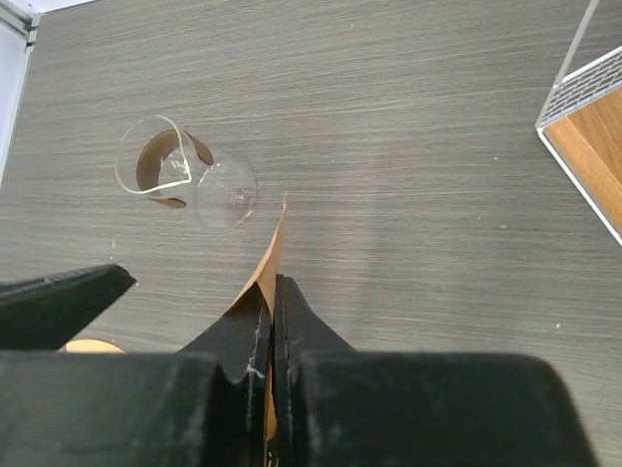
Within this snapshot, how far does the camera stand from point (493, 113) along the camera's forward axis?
0.41 m

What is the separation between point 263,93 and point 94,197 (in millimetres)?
266

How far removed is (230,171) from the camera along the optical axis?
1.617 feet

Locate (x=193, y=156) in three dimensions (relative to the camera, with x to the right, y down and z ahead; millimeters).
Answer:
(-104, -68, 375)

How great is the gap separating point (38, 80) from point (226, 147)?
0.38 metres

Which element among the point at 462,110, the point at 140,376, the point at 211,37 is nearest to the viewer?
the point at 140,376

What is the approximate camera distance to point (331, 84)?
0.47 metres

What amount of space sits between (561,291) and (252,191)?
1.016ft

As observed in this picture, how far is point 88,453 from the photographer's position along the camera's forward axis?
2.8 centimetres

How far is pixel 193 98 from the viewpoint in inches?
21.06

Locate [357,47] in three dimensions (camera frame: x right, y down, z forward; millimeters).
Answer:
(50, -203, 475)

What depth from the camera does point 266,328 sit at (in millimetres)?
96

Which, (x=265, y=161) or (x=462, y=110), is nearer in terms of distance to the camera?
(x=462, y=110)

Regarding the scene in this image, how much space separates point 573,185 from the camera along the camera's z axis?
1.250 ft

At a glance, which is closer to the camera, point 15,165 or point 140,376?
point 140,376

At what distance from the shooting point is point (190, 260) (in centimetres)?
48.7

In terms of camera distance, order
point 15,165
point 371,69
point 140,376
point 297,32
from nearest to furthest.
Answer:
point 140,376 < point 371,69 < point 297,32 < point 15,165

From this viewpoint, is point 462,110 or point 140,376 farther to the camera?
point 462,110

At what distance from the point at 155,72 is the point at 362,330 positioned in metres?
0.43

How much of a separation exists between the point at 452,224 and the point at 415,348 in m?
0.12

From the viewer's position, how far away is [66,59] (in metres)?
0.63

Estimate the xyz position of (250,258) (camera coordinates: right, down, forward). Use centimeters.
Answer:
(-6.6, 2.7, 46.4)

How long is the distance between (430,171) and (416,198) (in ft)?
0.10
